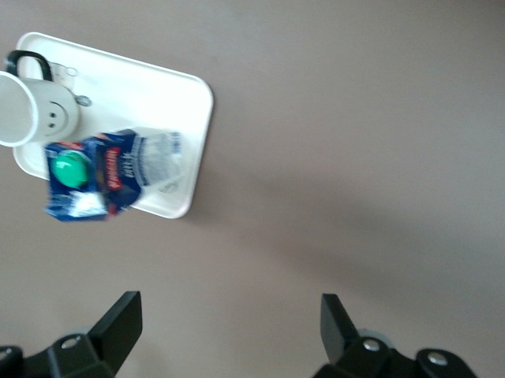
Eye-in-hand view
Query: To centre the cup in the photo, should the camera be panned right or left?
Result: left
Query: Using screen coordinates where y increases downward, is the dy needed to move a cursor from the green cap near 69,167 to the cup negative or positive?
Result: negative
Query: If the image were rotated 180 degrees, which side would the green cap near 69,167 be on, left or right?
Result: right
